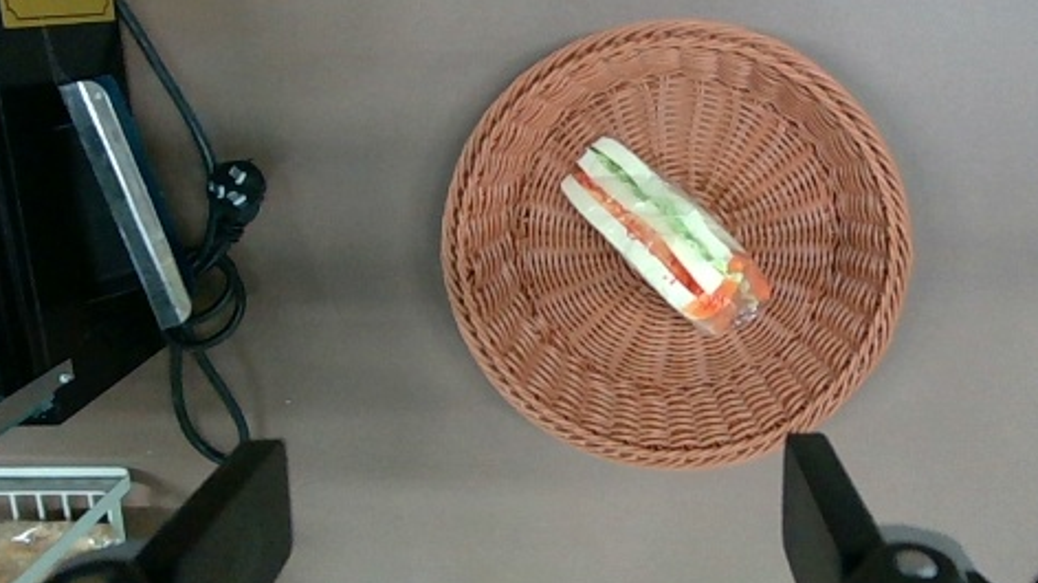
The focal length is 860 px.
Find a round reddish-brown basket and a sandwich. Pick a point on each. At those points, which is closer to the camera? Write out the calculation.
Round reddish-brown basket: pixel (533, 355), depth ≈ 57.5 cm
Sandwich: pixel (663, 232), depth ≈ 48.7 cm
Depths: 48.7 < 57.5
Closer to the camera: sandwich
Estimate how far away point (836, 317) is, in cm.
56.7
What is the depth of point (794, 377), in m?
0.573
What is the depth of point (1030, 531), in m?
0.636
